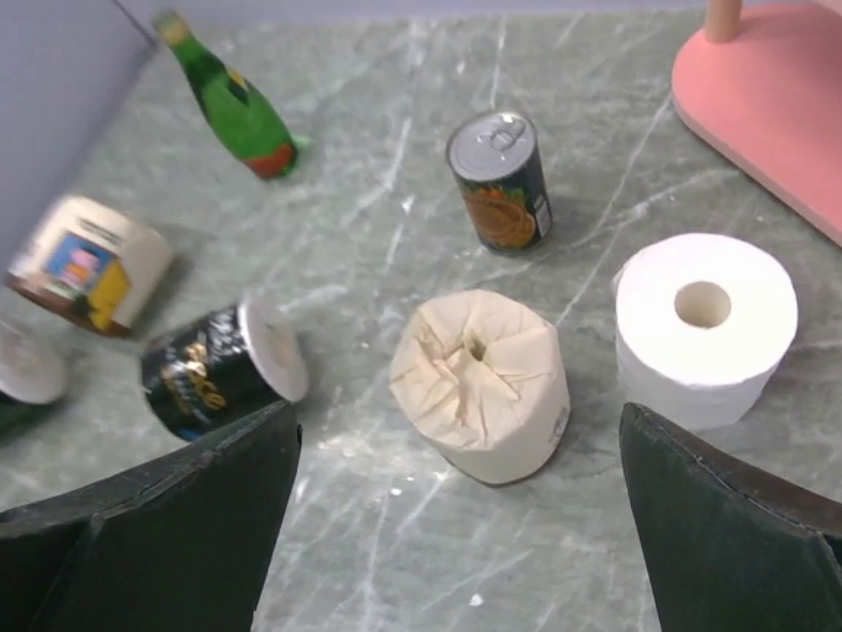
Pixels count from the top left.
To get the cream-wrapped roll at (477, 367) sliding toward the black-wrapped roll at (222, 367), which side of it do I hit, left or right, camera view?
Right

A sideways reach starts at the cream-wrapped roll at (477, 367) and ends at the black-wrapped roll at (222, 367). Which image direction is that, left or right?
Left

